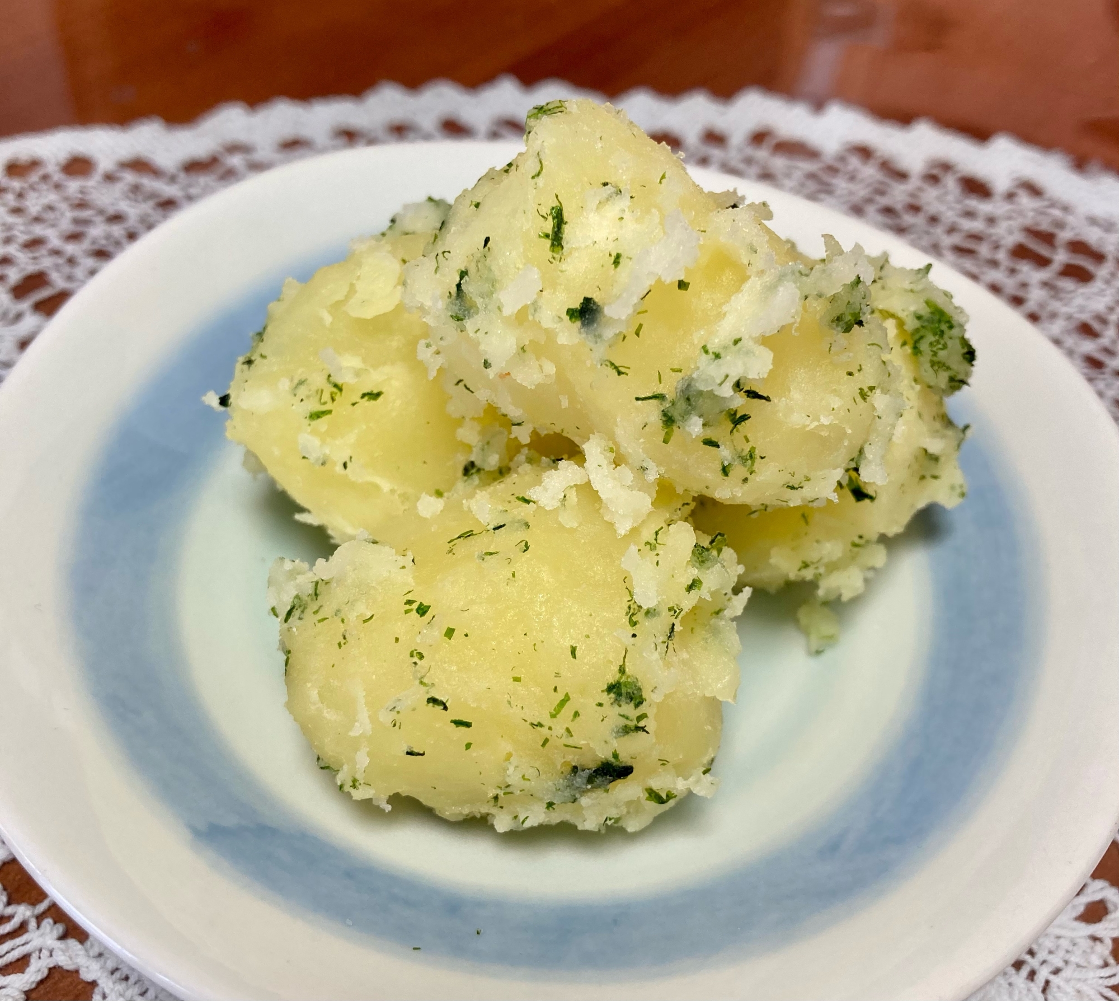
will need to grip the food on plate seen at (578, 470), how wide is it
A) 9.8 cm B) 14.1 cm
A) 9.8 cm
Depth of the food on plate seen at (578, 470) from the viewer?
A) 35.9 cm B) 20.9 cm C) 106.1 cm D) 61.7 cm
B) 20.9 cm
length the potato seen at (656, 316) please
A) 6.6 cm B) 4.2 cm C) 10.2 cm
A) 6.6 cm
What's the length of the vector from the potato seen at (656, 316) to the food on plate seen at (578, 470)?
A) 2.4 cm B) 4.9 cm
A) 2.4 cm
